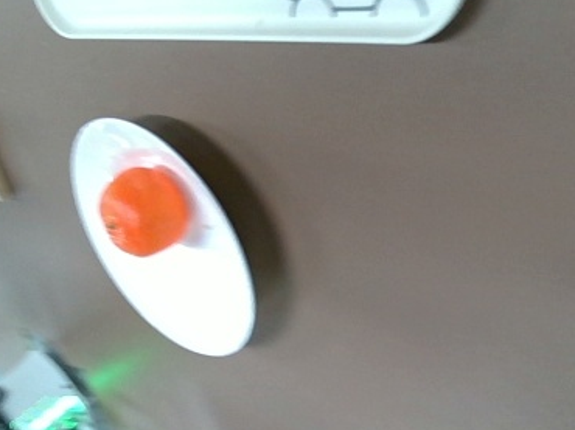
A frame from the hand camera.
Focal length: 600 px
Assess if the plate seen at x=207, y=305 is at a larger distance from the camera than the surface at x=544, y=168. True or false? true
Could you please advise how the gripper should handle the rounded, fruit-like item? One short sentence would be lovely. Please grip it gently around its sides so that it isn't squashed or bruised.
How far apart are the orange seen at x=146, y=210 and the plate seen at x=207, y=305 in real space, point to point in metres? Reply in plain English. They're about 0.117 m apart.
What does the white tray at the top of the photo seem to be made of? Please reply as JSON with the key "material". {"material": "plastic"}
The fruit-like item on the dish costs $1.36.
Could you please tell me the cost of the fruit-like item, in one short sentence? It costs $1.36.
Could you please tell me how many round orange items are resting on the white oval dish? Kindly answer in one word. One
